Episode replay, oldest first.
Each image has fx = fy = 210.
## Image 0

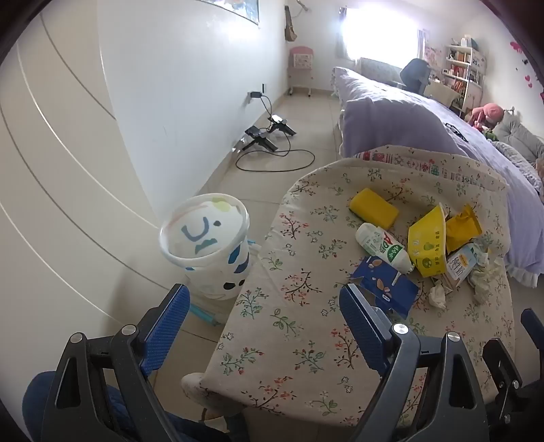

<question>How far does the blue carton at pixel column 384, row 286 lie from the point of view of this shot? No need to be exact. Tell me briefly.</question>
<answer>Depth: 0.27 meters.</answer>
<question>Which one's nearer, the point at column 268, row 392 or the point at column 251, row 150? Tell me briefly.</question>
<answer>Closer: the point at column 268, row 392</answer>
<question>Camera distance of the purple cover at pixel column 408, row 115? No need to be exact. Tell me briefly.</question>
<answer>Somewhere near 0.31 meters.</answer>
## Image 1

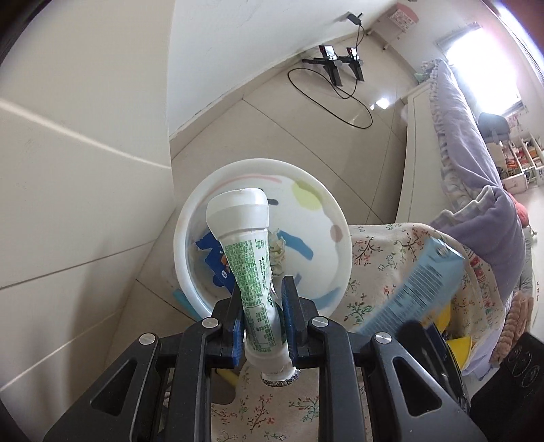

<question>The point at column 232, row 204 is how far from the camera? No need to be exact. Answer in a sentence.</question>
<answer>I'd estimate 0.09 meters.</answer>
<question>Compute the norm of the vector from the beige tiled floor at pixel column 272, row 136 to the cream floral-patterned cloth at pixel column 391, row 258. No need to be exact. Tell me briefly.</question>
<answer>About 0.52 meters apart.</answer>
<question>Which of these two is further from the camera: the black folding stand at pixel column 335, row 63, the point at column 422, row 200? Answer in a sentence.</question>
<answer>The black folding stand at pixel column 335, row 63 lies farther out.</answer>
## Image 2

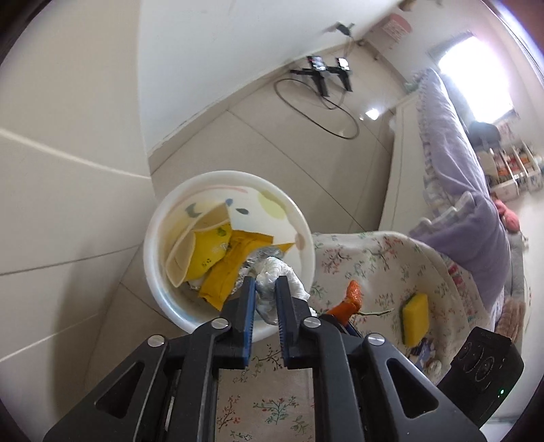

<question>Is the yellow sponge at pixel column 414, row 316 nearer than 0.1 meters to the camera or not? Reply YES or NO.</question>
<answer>NO</answer>
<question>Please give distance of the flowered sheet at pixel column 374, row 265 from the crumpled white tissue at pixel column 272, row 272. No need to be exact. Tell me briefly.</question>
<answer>Roughly 0.22 meters.</answer>
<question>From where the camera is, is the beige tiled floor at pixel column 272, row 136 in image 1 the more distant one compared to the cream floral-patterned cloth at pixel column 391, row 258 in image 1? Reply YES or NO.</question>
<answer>YES</answer>
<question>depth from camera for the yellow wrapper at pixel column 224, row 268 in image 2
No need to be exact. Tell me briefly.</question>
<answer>Estimated at 0.31 meters.</answer>
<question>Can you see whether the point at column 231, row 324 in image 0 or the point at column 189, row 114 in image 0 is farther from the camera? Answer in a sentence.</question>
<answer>The point at column 189, row 114 in image 0 is further.</answer>
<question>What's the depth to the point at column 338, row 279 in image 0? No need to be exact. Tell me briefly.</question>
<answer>0.30 meters.</answer>
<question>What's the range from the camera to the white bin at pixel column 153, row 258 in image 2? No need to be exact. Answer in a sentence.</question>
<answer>I'd say 0.19 meters.</answer>
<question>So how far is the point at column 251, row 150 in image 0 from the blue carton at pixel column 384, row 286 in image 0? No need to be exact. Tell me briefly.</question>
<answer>About 1.22 meters apart.</answer>
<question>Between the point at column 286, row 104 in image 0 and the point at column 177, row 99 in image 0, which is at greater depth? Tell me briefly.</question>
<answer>Farther: the point at column 286, row 104 in image 0</answer>
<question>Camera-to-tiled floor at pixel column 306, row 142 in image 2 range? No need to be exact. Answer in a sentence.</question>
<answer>It's 0.75 meters away.</answer>
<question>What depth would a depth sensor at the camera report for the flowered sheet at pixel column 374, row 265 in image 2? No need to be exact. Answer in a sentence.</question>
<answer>It's roughly 0.28 meters from the lens.</answer>
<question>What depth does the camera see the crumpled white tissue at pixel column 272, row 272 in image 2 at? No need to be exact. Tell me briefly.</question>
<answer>0.13 meters from the camera.</answer>
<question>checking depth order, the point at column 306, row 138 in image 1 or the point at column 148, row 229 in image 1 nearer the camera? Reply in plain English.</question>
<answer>The point at column 148, row 229 in image 1, by the look of it.</answer>
